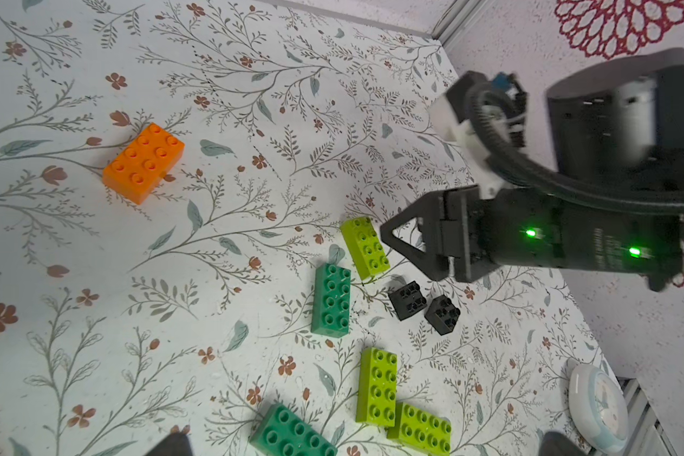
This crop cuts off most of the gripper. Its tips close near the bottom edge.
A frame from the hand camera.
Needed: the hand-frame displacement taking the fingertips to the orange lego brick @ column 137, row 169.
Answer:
left 19.2 centimeters, up 0.3 centimeters, forward 23.3 centimeters
